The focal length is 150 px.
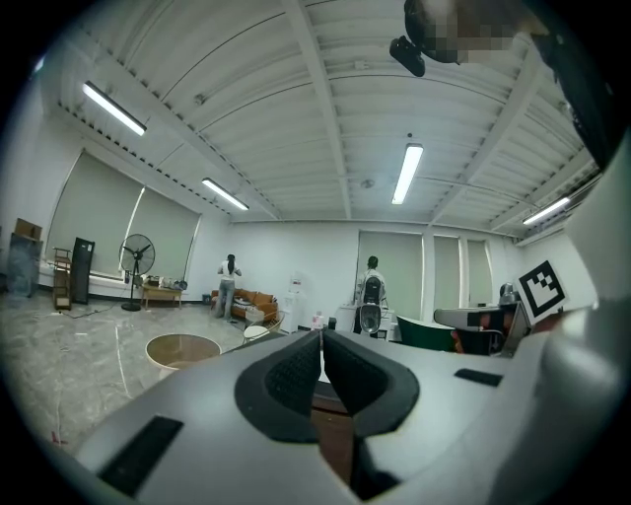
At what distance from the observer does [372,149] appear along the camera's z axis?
5.380 ft

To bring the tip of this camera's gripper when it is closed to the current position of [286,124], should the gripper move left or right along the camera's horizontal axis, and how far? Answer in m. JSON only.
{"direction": "left", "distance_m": 0.370}

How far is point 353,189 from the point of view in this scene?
258.1 centimetres

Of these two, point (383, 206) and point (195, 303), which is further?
point (195, 303)

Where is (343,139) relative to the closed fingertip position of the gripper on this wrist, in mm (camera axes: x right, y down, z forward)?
(327, -1476, 1462)

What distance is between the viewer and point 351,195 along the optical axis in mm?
2779

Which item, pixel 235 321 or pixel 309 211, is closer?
pixel 235 321

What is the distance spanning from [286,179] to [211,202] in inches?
109.85

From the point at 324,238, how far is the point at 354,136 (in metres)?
2.35

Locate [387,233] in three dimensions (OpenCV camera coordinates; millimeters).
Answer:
(1693, -478, 3314)

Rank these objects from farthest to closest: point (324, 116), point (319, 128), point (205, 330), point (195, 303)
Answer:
point (195, 303) > point (205, 330) > point (319, 128) > point (324, 116)

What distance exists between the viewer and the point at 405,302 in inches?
114.01

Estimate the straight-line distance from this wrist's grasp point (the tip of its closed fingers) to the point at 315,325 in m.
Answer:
0.78

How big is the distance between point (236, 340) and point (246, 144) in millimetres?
3057

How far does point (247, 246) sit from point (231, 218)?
1297mm

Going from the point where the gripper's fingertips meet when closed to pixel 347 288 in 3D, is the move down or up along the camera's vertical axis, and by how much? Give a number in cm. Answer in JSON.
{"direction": "down", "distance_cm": 72.3}

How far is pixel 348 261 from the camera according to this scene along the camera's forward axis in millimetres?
3319

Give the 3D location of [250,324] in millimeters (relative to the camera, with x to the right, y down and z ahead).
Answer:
(-1213, 1325, 2454)

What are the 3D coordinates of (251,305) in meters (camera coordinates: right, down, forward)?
(-1.526, 1.226, 3.232)

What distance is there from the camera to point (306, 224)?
380.0 cm

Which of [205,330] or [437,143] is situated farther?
[205,330]

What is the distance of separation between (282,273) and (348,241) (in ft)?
5.92

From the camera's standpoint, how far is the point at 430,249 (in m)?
2.92

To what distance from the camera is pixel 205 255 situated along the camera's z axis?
373.1cm

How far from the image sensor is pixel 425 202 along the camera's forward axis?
8.139ft

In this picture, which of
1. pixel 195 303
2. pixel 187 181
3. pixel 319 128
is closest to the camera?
pixel 319 128

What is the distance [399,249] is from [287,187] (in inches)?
109.86
